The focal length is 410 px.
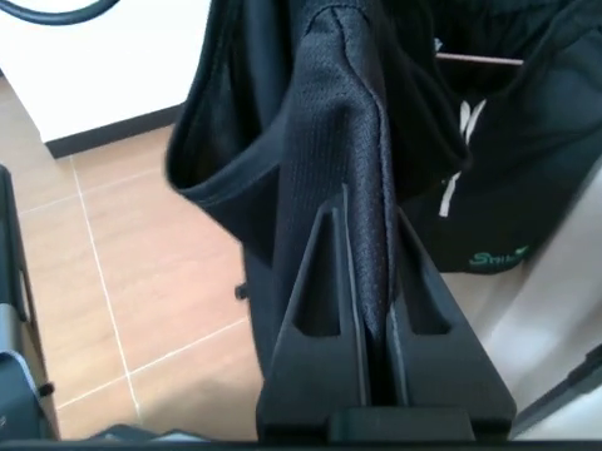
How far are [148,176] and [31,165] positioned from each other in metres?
0.461

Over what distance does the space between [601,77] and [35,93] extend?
170.2 cm

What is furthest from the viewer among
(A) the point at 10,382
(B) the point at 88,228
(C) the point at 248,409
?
(B) the point at 88,228

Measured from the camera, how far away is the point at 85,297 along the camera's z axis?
48.95 inches

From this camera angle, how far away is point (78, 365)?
1.114 metres

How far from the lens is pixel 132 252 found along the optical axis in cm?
134.0

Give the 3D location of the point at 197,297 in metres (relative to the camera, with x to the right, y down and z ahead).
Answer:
(-0.307, 0.217, 1.233)

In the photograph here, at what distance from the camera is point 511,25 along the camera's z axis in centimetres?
38.8

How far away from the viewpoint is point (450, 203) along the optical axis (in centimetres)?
50.9

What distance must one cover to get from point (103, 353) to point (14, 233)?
0.826 m

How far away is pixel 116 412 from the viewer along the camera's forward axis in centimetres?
103.6

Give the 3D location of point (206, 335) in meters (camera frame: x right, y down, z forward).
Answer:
(-0.264, 0.311, 1.159)

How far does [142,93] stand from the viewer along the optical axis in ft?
5.366

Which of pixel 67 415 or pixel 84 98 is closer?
pixel 67 415

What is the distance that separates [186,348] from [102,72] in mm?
1076

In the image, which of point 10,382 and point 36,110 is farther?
point 36,110

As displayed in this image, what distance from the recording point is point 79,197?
149.5 cm

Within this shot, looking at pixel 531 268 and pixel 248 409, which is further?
pixel 248 409

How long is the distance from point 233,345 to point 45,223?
811 millimetres

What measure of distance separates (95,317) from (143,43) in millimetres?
997

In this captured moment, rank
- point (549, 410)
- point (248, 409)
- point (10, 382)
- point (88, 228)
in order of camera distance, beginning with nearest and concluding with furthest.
point (10, 382) < point (549, 410) < point (248, 409) < point (88, 228)

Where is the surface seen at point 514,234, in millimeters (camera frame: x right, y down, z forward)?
(307, 14, 557)

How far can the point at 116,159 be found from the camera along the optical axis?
5.284 feet
